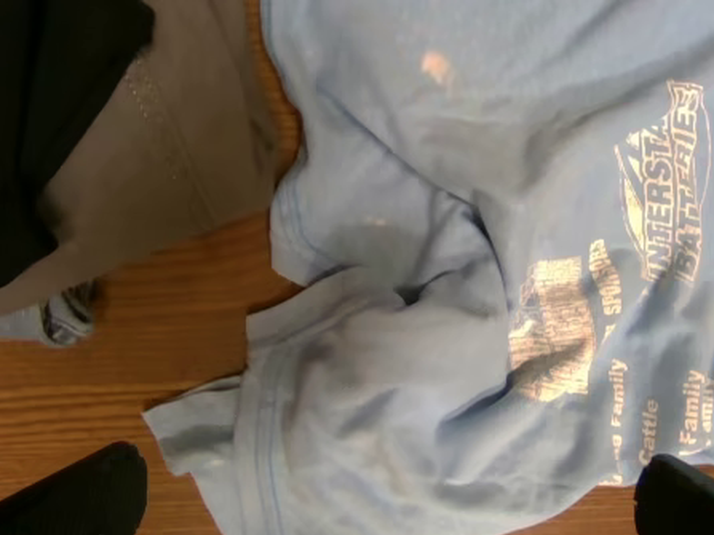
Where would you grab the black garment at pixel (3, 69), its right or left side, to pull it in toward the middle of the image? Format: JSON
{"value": "right"}
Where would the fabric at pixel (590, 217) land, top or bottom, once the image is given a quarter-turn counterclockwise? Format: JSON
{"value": "top"}
